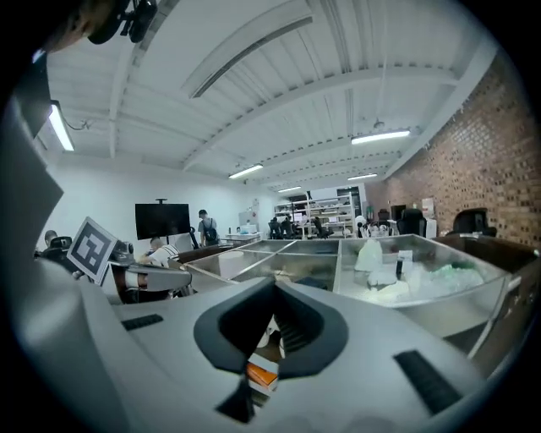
Q: Does the camera see pixel column 334, row 156 from a shorter distance than pixel column 183, row 224? (yes/no)
A: No
Q: How far off is pixel column 204, row 121 from whoever took this picture?
A: Around 1.68 m
Q: Depth-wise, which is further back, pixel column 164, row 176 or pixel column 318, row 108?
A: Pixel column 164, row 176
Q: What's the length of the vector from pixel column 204, row 121 to pixel column 183, row 224?
A: Around 2.21 m
Q: What's the range from the camera to pixel column 244, row 155?
A: Around 3.02 m
Q: Estimate the camera's range to pixel column 184, row 128.
A: Around 1.73 m
Q: What's the length of the vector from pixel column 244, row 155 to pixel column 318, row 108?
A: Around 2.02 m
